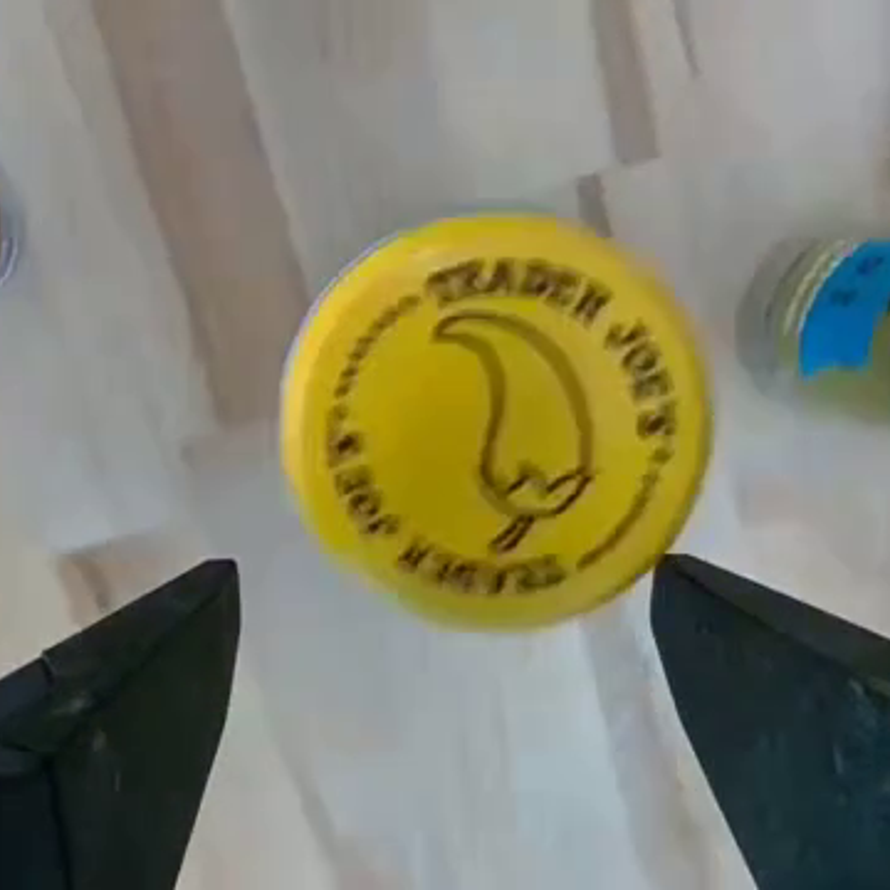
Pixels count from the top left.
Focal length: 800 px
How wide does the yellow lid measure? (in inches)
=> Roughly 1.9 inches
